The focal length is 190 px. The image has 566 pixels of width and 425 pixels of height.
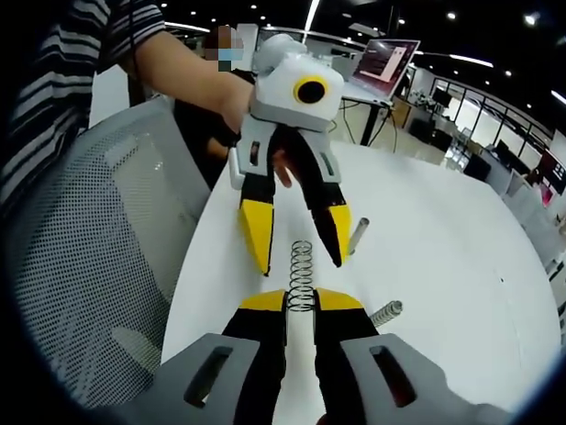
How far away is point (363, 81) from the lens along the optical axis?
22.23 inches

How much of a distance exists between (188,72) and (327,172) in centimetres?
23.2

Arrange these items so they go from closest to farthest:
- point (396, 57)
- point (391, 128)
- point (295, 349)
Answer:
point (295, 349), point (396, 57), point (391, 128)

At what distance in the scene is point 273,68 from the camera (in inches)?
5.17

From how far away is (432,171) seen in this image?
1.647 feet

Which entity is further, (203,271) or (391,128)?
(391,128)

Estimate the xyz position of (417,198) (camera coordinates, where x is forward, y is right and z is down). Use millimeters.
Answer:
(363, 304, -30)

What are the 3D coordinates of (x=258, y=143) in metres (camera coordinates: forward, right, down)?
(0.149, -0.020, -0.055)

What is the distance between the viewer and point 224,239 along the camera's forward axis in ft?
0.784

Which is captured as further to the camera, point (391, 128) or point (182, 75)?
point (391, 128)

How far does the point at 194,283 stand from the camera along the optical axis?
189 millimetres

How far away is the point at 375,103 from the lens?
45.3 centimetres

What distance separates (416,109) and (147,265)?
4.950 m

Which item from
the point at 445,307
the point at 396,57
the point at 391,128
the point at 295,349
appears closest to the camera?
the point at 295,349

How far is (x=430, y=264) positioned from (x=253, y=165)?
290 mm

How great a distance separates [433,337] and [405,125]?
4777 millimetres

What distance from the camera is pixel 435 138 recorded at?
10.665ft

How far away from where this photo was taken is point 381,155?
0.505 m

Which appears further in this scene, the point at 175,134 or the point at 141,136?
the point at 175,134

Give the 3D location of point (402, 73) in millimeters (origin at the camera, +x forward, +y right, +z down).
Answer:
(377, 341, -404)

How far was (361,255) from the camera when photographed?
0.240 meters

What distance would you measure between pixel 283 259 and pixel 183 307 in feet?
0.425

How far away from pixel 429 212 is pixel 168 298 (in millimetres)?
485
